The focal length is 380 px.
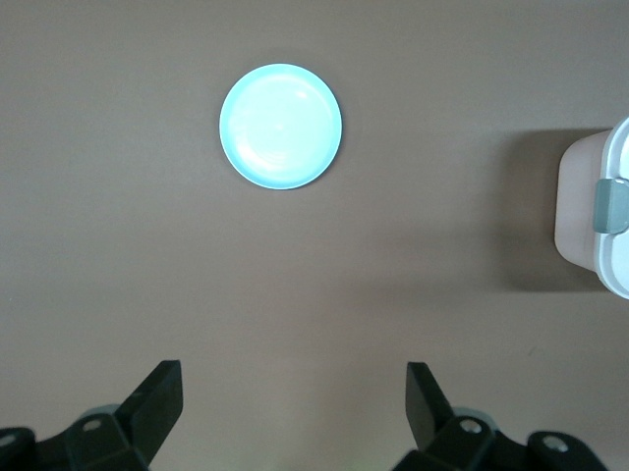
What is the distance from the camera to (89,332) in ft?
2.099

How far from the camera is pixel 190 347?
64.0 cm

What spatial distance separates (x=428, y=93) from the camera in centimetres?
58.0

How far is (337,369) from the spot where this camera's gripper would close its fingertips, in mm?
502

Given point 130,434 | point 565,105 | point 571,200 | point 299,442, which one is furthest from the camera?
point 299,442

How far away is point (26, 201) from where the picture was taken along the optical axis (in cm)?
61.4

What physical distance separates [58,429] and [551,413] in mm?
855

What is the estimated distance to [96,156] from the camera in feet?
1.976

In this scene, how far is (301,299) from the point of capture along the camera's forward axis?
0.625m

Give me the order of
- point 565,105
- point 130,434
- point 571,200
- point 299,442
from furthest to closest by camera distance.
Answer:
point 299,442
point 565,105
point 571,200
point 130,434

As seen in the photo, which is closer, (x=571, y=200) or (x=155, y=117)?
(x=571, y=200)

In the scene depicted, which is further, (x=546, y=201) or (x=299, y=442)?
(x=299, y=442)

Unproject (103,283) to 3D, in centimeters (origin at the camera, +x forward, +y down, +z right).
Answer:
(62.8, 7.2, -35.5)

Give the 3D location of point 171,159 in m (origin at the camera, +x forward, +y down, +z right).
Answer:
(0.601, -0.127, -0.231)

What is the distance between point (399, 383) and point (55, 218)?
63.1 centimetres

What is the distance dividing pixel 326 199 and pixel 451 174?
199 mm

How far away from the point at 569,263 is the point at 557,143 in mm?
192

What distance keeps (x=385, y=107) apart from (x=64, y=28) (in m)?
0.507

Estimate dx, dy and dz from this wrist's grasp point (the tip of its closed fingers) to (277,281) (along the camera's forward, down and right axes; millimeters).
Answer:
(458, 5, -55)

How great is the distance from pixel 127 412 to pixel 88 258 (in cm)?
60.0

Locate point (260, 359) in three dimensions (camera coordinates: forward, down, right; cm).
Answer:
(64.0, 20.2, -9.5)

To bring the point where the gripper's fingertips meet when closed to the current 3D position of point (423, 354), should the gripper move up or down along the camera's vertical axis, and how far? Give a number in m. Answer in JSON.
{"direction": "down", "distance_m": 0.130}

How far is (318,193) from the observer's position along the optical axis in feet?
1.978

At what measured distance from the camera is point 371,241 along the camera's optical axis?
2.005 ft

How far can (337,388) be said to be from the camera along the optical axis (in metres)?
0.644

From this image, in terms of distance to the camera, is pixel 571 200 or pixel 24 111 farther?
pixel 24 111

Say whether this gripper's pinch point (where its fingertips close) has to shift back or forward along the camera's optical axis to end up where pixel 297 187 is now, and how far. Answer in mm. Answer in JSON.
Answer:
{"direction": "forward", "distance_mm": 438}
